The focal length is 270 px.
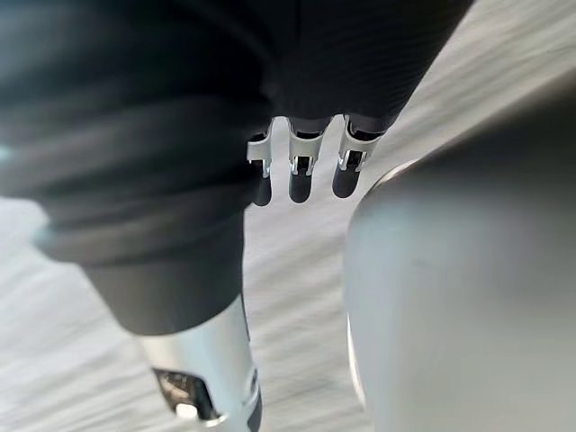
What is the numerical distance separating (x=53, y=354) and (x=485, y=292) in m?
1.275

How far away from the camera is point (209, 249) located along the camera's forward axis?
2.41 inches

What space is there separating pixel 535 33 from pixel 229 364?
791mm

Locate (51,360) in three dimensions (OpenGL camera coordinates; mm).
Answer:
(-798, -464, -946)

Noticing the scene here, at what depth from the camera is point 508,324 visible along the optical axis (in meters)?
0.118

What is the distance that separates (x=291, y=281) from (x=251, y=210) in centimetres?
20.8

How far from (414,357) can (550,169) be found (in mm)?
114

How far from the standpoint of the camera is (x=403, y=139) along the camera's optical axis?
23.01 inches

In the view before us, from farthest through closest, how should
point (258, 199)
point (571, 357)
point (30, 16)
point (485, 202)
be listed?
point (258, 199), point (485, 202), point (571, 357), point (30, 16)

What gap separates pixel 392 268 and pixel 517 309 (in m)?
0.060

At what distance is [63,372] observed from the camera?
913mm

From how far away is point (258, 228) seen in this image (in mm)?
690

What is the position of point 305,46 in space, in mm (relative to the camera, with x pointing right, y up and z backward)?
(6, 42, -63)

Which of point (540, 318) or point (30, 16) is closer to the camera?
point (30, 16)

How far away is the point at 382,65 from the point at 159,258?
0.075 meters

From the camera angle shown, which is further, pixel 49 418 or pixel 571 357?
pixel 49 418

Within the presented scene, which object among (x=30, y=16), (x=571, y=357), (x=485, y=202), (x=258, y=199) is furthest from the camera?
(x=258, y=199)

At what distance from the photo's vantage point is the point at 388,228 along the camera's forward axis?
169mm

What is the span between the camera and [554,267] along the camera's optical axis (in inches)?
4.32

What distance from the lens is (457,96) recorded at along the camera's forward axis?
21.89 inches

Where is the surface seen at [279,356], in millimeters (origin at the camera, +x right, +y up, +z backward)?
(-3, -296, -625)

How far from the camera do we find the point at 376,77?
0.078 meters

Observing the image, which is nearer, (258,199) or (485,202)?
(485,202)
